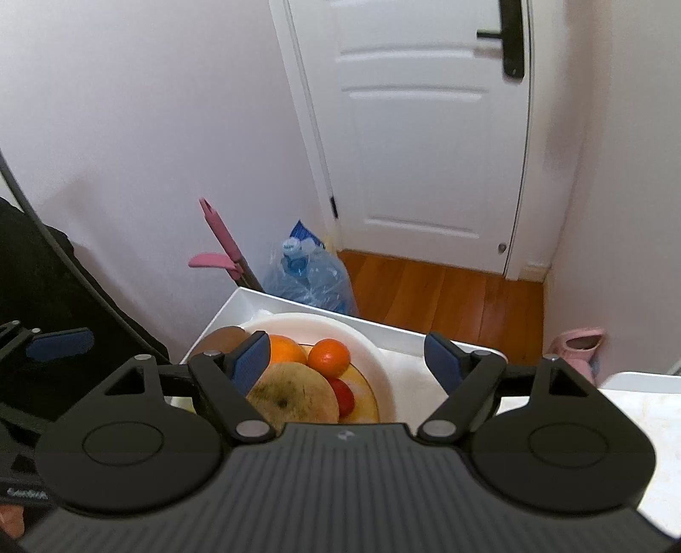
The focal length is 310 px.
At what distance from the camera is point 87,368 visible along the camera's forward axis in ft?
1.31

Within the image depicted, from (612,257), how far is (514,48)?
61.9 cm

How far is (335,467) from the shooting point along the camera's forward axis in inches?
1.84

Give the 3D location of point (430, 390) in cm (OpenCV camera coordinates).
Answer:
(7.5, 11.2, 25.2)

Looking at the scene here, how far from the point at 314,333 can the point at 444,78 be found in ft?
2.95

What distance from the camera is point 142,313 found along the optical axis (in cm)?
67.7

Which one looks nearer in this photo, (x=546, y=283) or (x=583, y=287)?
(x=583, y=287)

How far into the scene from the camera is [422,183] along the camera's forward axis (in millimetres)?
1138

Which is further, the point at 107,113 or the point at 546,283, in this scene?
the point at 546,283

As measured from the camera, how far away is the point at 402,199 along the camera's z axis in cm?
123.3

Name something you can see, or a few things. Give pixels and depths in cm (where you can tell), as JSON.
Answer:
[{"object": "tan fruit", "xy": [294, 400], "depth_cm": 18.7}, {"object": "red tomato", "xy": [344, 395]}, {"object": "tangerine", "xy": [328, 356], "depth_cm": 25.5}]

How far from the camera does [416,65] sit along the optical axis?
0.84 metres

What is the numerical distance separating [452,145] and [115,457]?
1114 mm

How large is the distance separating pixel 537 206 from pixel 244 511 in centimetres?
121.2

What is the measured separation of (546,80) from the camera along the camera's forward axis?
0.68m

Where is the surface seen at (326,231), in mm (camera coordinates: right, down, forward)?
(-85, -139, 1484)

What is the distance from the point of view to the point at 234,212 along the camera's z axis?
94.0 centimetres

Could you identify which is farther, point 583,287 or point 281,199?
point 281,199
